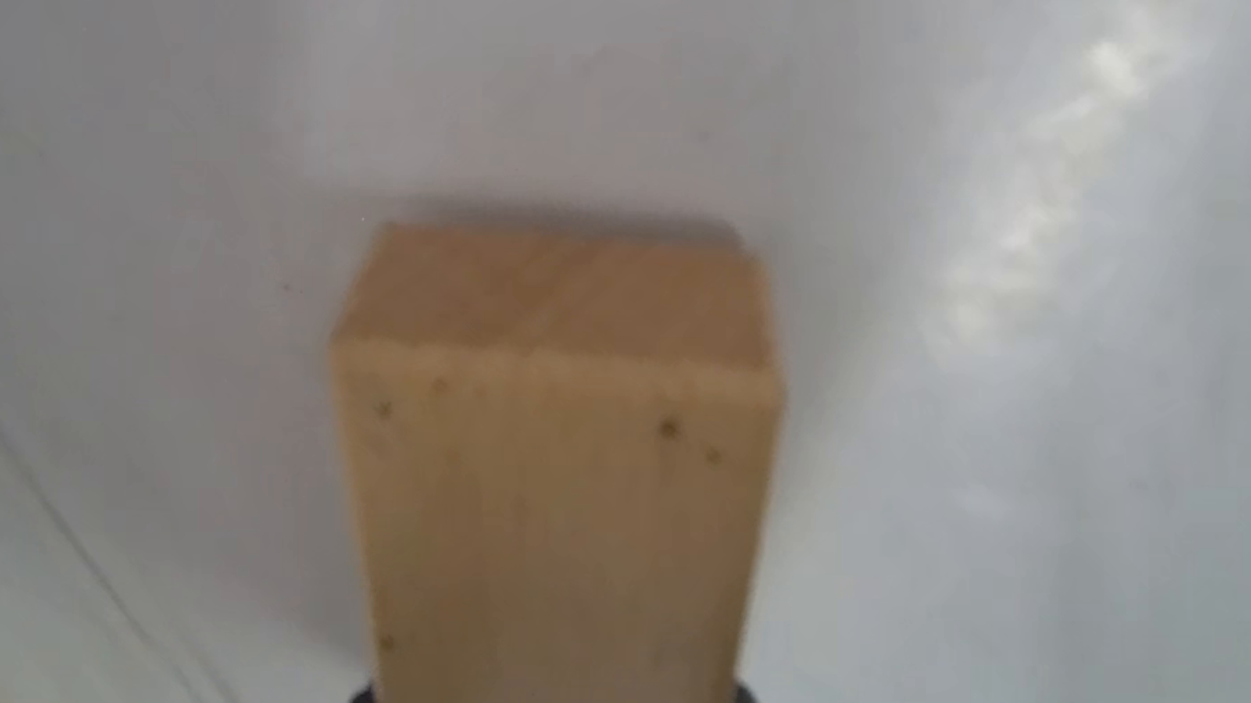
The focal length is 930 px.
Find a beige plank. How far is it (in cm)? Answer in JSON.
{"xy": [529, 517], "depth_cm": 6.7}
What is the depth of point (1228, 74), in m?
0.058
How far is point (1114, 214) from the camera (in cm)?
6.4
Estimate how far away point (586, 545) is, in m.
0.068
